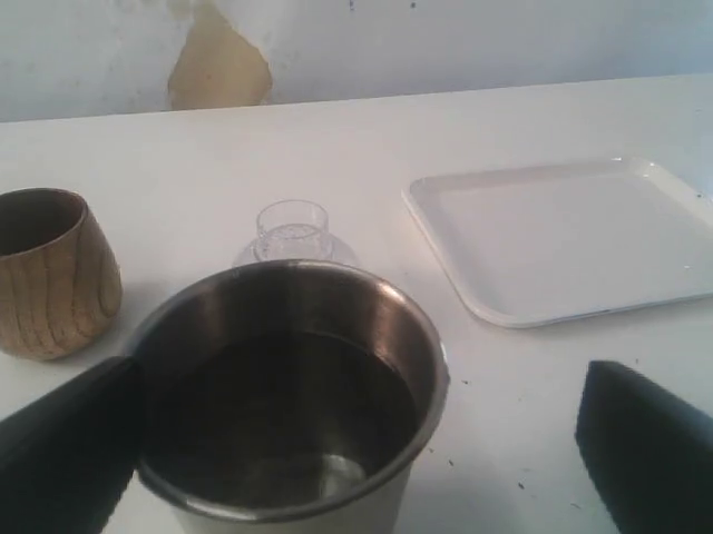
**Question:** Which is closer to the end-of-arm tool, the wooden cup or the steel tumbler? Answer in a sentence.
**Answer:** Looking at the wooden cup and the steel tumbler, the one closer to the robot's fingers is the steel tumbler.

